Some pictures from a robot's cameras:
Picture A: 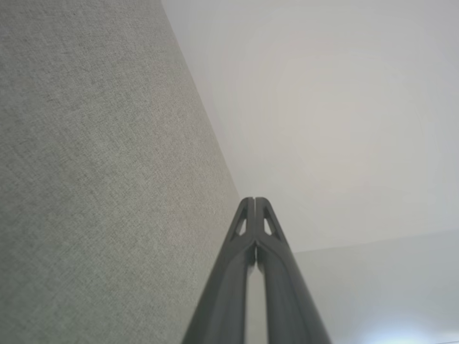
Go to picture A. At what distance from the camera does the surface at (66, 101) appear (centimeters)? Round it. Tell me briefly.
Looks like 17 cm.
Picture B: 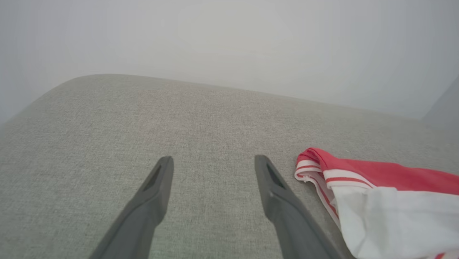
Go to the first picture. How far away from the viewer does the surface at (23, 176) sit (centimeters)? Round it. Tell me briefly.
It's 14 cm away.
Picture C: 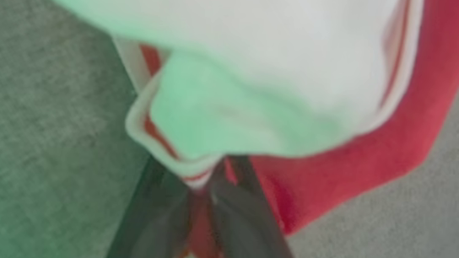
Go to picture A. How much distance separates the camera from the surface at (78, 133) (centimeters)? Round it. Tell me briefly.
That's 17 cm.
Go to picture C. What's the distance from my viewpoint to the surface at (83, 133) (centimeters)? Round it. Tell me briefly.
It's roughly 8 cm from the lens.
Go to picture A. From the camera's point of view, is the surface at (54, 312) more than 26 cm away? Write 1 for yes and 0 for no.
0
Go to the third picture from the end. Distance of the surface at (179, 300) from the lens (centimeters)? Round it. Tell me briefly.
23 cm, roughly.
